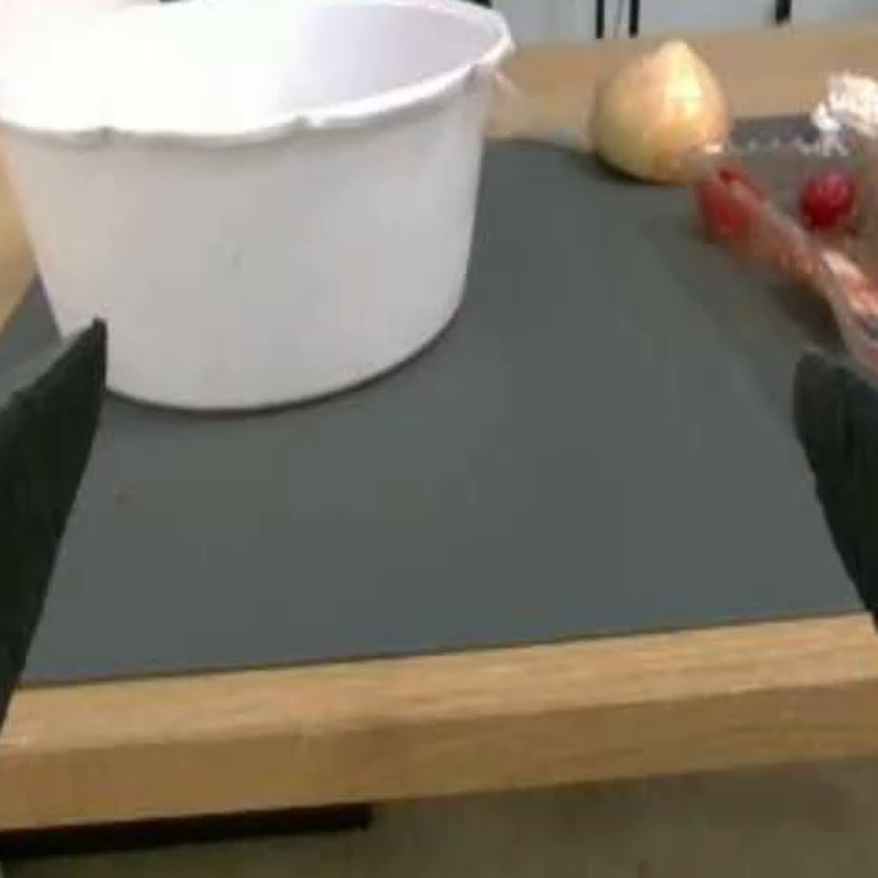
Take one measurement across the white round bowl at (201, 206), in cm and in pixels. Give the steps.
Actual size: about 17.6 cm
Edges: (27, 231), (478, 167)
Size in pixels = sqrt((478 - 27)^2 + (231 - 167)^2) = 456 px
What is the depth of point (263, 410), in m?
0.349
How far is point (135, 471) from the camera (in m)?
0.325
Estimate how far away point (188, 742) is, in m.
0.240
